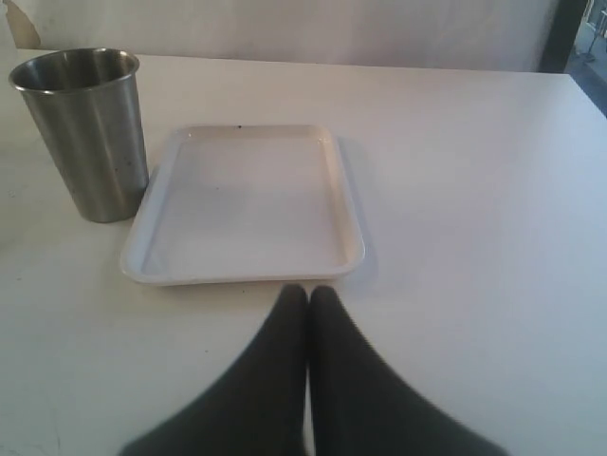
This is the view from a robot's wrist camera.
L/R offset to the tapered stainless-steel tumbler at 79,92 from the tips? 14.7 centimeters to the left
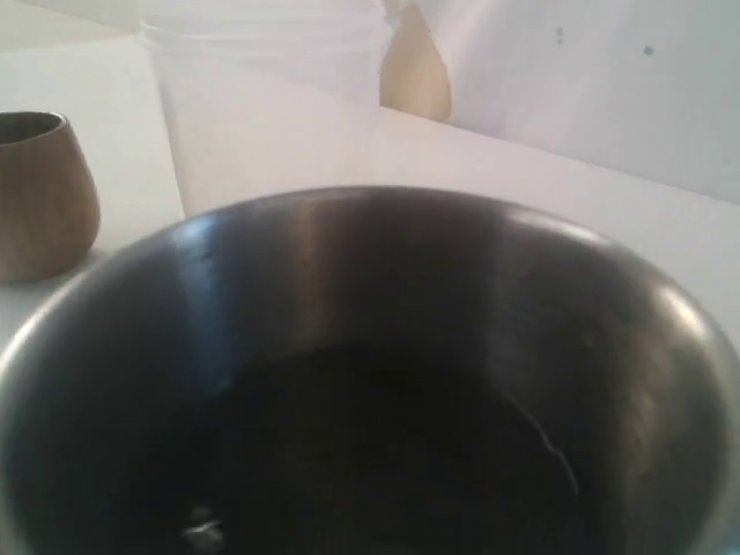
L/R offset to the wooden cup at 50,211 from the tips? 16.0 centimeters to the left
